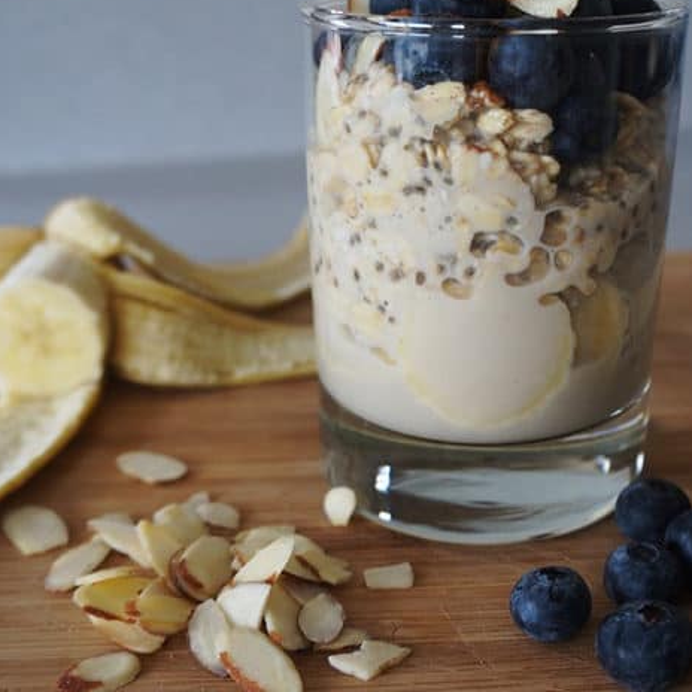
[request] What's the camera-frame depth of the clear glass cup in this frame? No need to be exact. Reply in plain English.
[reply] The distance between the lens and the clear glass cup is 0.33 metres.
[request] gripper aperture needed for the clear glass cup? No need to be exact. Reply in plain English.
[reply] From the image, the width of the clear glass cup is estimated at 0.07 metres.
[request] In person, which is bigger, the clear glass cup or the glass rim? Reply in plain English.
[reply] Comparing the clear glass cup and the glass rim, the one that measures more along its longest axis is the clear glass cup.
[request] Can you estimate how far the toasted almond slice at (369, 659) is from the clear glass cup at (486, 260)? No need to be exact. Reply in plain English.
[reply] The clear glass cup at (486, 260) and the toasted almond slice at (369, 659) are 0.08 metres apart.
